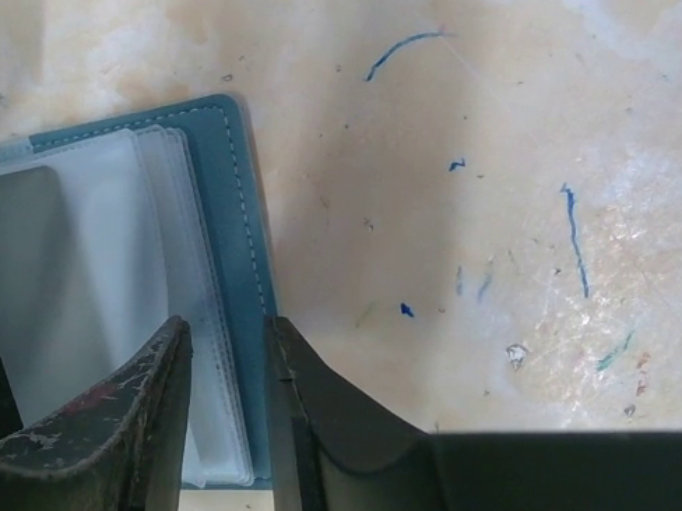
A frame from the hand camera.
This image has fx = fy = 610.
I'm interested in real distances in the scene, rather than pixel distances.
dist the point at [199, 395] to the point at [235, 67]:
84 millimeters
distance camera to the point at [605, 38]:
126 millimeters
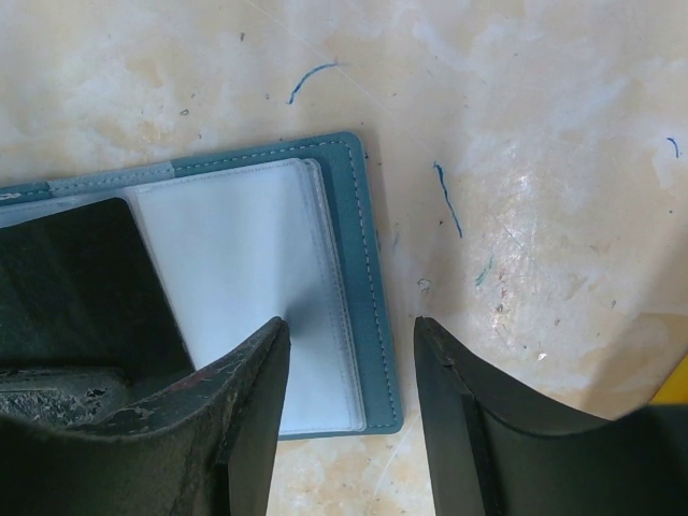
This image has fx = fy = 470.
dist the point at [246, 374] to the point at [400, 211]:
72 millimeters
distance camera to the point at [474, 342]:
154 millimeters
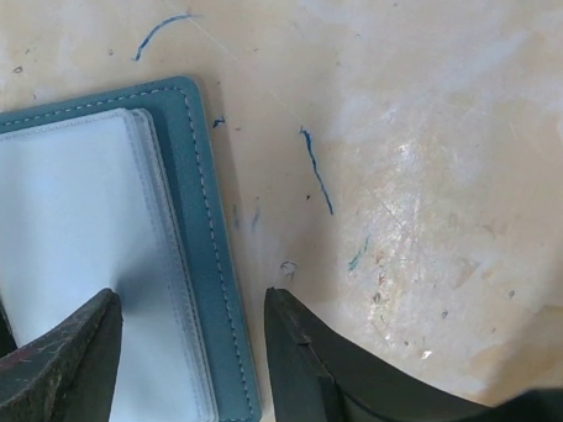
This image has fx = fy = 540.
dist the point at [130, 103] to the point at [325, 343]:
81 millimeters
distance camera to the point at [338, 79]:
140 millimeters
